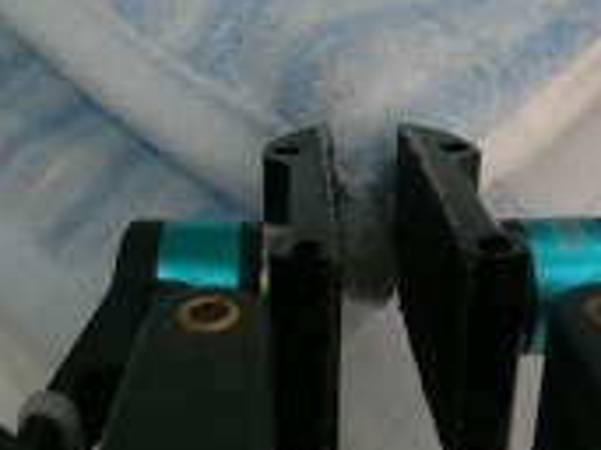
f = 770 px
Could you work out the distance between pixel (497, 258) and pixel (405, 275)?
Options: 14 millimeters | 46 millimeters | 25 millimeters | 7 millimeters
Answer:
25 millimeters
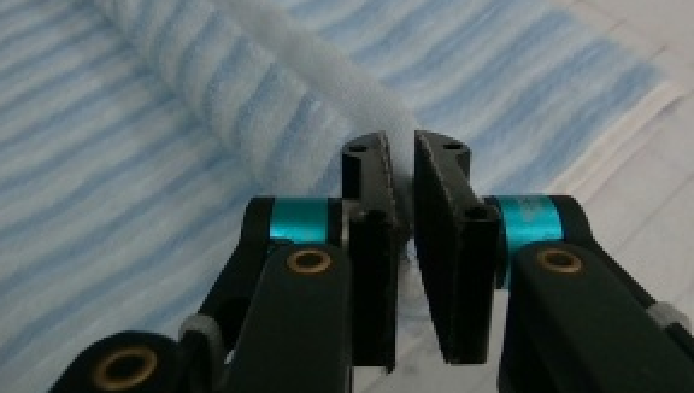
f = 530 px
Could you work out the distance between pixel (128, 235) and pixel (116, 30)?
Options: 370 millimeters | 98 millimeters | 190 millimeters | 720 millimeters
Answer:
98 millimeters
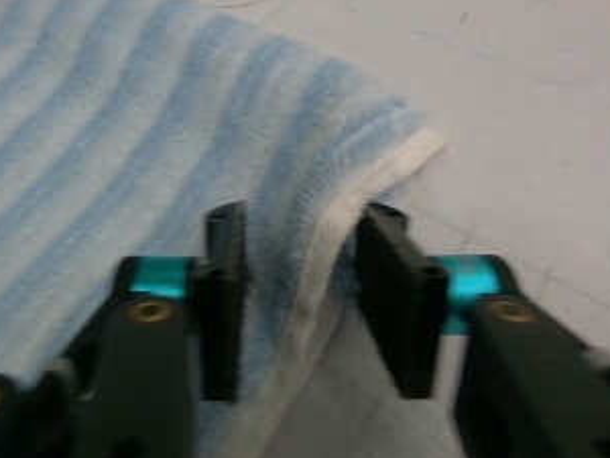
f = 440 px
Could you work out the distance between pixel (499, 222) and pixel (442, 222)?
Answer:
14 millimeters
